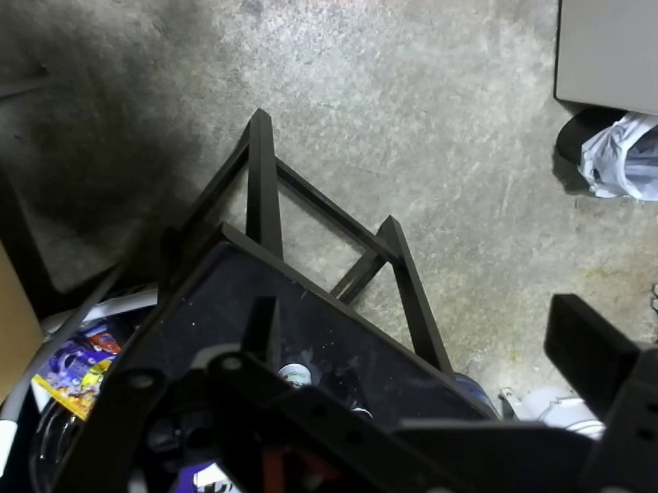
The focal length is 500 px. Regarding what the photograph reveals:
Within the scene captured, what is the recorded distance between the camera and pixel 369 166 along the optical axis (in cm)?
122.0

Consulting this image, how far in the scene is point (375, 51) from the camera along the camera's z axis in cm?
111.9

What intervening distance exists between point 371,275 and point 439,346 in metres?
0.494

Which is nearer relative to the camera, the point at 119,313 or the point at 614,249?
the point at 119,313

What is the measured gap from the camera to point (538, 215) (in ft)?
4.427

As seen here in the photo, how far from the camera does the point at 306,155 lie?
118.6 cm

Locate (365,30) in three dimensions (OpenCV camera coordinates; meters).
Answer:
(0.079, -0.472, 1.100)

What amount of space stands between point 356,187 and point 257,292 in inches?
29.03

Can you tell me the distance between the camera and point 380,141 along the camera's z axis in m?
1.199

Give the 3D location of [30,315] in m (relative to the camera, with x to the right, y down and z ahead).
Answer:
(-0.448, 0.104, 0.748)

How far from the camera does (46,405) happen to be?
1.011 meters

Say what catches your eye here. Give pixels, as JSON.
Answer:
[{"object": "white bottle", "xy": [295, 374]}]

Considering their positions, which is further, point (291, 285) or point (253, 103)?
point (253, 103)

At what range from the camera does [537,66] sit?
1.194 meters

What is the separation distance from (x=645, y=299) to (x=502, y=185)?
633 millimetres

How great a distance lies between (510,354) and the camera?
1536 mm

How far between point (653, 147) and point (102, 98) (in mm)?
1266

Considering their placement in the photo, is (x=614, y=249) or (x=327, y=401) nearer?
(x=327, y=401)
